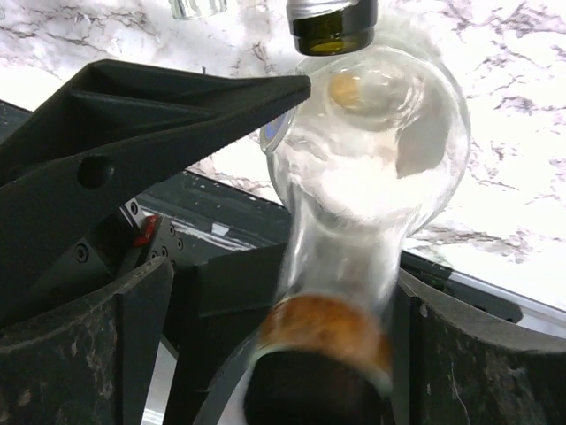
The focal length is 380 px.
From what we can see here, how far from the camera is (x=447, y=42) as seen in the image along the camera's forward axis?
25.7 cm

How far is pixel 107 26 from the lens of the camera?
28.7 cm

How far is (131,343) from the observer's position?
0.359ft

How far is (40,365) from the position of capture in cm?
6.8

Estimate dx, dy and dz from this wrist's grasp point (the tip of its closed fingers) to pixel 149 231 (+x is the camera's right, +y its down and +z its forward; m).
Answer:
(-0.056, -0.011, 0.026)

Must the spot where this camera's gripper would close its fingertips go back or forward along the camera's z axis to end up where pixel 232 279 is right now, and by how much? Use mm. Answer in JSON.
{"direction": "forward", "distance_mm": 40}

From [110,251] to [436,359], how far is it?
5.27 inches

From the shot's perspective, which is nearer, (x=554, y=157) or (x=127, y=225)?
(x=127, y=225)

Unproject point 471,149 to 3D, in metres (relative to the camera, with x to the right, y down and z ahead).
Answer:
(0.147, -0.049, 0.297)

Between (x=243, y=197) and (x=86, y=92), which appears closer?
(x=86, y=92)

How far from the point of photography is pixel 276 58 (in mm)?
281

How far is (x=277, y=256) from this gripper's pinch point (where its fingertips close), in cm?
4.3

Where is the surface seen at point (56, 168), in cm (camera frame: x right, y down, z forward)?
(-5.2, -1.0, 8.7)

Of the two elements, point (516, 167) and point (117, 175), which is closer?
point (117, 175)

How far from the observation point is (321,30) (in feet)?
0.391

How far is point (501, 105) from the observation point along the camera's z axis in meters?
0.275

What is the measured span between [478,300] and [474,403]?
0.353 metres

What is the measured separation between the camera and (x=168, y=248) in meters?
0.181

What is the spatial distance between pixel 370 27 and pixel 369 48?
0.011 metres

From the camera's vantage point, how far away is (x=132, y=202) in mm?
168

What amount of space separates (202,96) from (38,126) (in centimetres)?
5.1

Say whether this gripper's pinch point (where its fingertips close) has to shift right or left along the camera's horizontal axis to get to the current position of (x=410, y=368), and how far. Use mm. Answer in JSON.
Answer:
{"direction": "right", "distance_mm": 38}

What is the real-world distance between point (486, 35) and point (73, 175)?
0.873ft

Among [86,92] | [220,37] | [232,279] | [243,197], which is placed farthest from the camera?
[243,197]

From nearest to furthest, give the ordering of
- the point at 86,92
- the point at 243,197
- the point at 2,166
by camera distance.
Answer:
the point at 2,166 < the point at 86,92 < the point at 243,197

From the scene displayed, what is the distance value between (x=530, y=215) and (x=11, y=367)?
1.198ft

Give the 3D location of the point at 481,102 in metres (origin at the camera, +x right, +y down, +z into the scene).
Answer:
(0.143, -0.080, 0.276)
